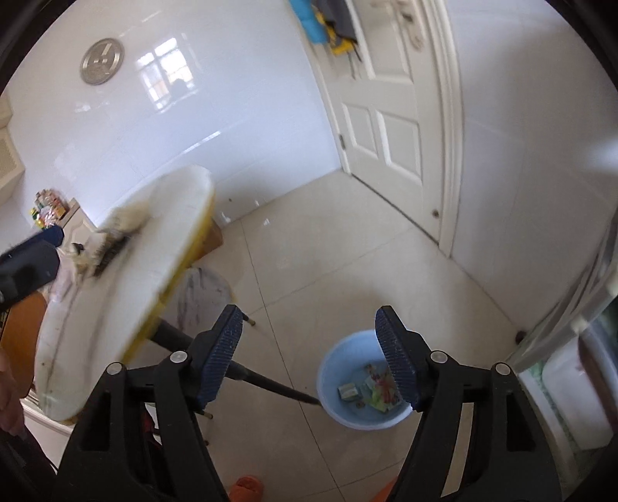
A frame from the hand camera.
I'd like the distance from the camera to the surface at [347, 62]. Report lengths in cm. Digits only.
79.2
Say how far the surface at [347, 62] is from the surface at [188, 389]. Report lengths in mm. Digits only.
1148
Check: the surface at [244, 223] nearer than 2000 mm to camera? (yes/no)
yes
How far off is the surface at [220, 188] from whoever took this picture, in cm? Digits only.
137.9
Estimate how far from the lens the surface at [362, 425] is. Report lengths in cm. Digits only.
39.5
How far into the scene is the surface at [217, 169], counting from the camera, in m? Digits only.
1.298
